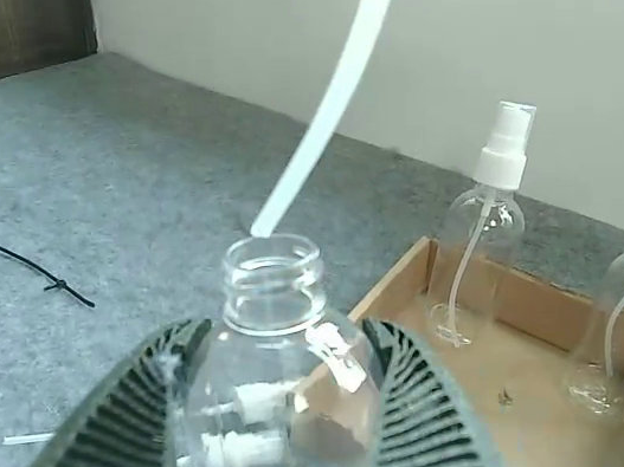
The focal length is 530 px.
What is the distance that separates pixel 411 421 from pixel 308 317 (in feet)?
0.091

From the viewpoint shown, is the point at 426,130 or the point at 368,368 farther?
the point at 426,130

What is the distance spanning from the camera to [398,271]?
31.6 centimetres

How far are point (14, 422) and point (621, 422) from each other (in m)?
0.314

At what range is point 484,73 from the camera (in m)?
0.443

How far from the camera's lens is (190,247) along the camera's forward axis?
39.0 centimetres

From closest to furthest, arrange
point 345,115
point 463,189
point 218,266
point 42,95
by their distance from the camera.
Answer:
point 218,266 < point 463,189 < point 345,115 < point 42,95

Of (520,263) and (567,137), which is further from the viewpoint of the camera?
(567,137)

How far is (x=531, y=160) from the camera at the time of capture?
0.455 m

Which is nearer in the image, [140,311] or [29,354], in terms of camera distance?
[29,354]

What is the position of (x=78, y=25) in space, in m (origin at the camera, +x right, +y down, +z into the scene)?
(-0.299, -0.267, 0.677)

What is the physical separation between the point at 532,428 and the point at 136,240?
28.6cm

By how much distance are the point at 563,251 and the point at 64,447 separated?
1.310ft

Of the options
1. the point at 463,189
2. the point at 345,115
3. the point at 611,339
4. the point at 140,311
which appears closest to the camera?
the point at 611,339

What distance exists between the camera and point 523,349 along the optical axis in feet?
1.065

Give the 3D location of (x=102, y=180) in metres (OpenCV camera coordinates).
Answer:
(-0.182, -0.046, 0.461)

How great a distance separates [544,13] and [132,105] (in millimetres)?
417

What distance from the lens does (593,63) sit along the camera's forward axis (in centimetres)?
39.4

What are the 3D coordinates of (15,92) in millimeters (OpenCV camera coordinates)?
(-337, -160, 601)

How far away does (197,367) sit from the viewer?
0.107 meters

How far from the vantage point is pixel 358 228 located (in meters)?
0.420

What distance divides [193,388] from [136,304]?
25.4 cm

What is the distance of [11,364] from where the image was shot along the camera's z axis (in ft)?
0.981
